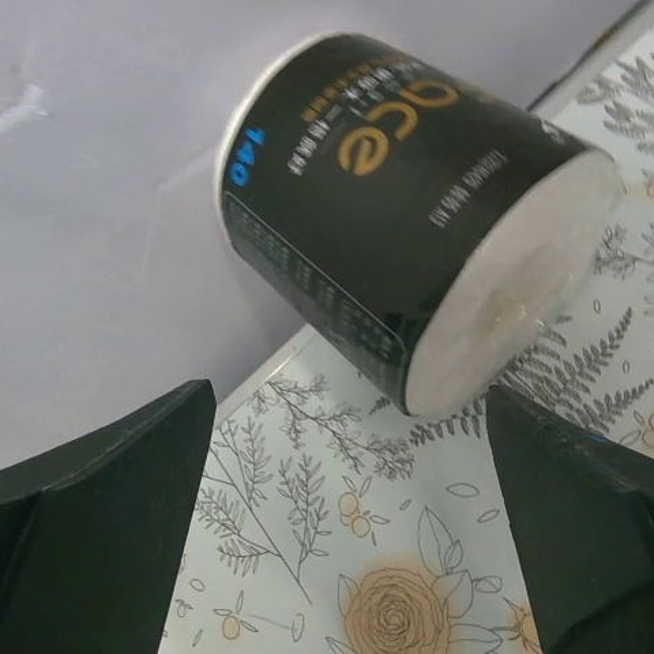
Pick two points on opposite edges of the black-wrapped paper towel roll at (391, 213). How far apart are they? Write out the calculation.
Actual size ≈ 9.0 cm
Edges: (299, 312), (499, 100)
Size in pixels = √((499 − 299)² + (312 − 100)²) = 291 px
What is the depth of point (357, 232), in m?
0.148
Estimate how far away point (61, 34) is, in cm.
14.3
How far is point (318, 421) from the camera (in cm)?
24.4
